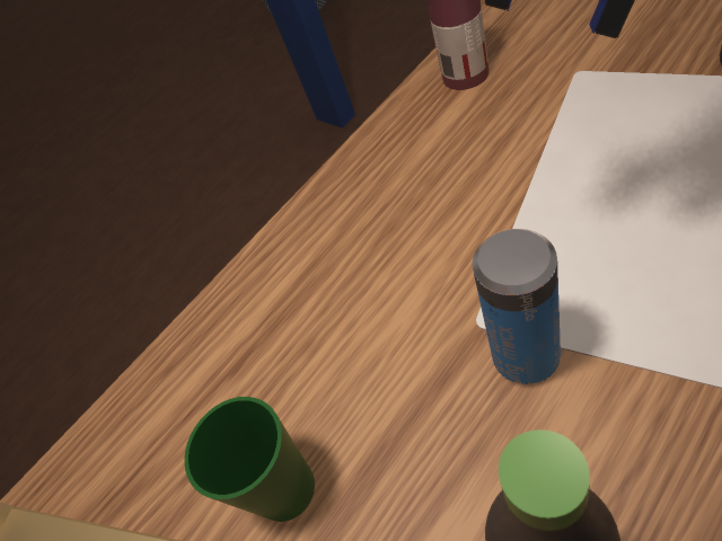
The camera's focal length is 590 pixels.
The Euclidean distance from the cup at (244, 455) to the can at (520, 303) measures 241 mm.
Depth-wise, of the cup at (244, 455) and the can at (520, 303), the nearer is the can.
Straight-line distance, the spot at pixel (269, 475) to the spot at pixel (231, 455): 75 mm.
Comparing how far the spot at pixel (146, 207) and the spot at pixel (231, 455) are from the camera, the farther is the spot at pixel (146, 207).
